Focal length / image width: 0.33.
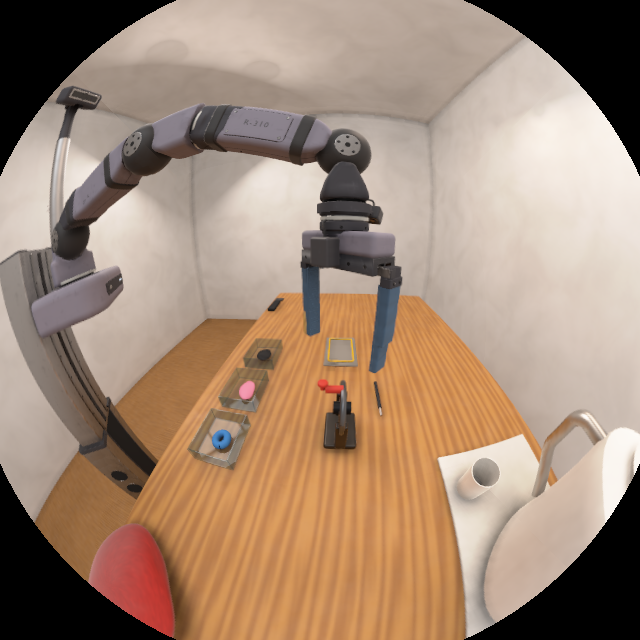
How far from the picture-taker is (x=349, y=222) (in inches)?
8.76

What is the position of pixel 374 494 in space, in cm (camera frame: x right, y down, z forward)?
(10.0, 32.0, 28.6)

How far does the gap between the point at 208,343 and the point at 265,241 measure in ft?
4.523

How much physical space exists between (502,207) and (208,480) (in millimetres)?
1905

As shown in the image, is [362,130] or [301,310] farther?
[362,130]

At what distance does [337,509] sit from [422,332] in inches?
30.35

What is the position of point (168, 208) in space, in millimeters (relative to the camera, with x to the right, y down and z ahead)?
(-1752, -1289, 1762)

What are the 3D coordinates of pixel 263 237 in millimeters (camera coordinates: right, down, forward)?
(-675, -986, 2335)

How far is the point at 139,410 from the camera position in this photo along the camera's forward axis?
46.52 inches

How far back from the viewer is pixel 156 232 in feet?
5.465

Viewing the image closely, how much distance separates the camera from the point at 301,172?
6.493 ft

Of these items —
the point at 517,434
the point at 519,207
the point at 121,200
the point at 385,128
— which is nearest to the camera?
the point at 517,434

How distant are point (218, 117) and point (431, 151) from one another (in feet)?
8.961

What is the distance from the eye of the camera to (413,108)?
1271mm

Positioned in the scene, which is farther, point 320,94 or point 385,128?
point 385,128

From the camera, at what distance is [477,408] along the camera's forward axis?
1.429 feet

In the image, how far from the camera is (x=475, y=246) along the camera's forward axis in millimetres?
1315

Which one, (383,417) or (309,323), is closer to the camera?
(309,323)

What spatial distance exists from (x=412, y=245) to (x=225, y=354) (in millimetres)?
2417

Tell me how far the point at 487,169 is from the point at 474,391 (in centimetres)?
159.2

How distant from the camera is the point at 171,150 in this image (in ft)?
0.556

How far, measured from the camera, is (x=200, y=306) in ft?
8.781

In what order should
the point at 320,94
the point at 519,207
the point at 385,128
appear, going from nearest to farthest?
the point at 519,207, the point at 320,94, the point at 385,128
